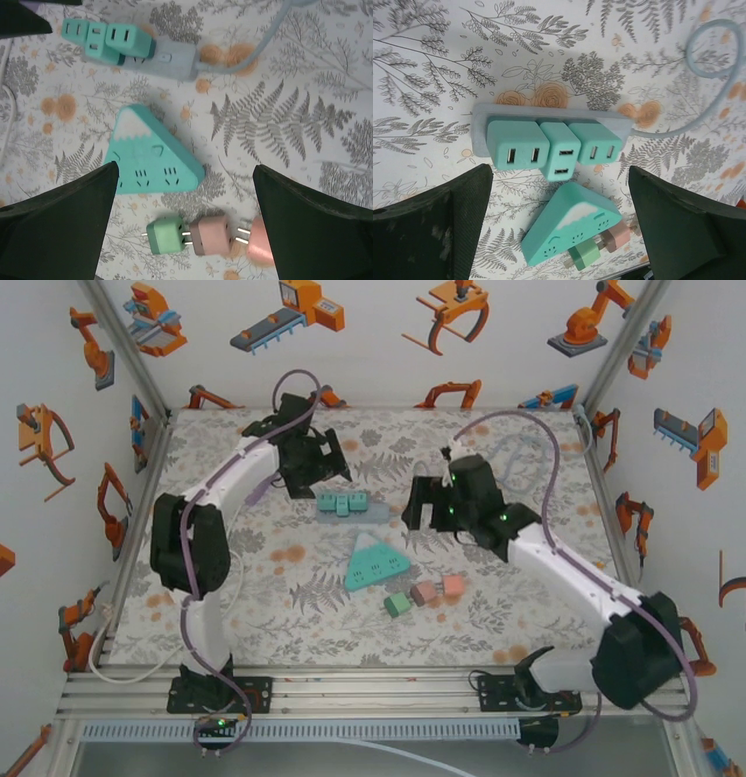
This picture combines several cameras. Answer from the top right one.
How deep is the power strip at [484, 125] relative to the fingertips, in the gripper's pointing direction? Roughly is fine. 5 centimeters.
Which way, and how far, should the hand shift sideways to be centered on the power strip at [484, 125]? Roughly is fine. 6 centimeters to the left.
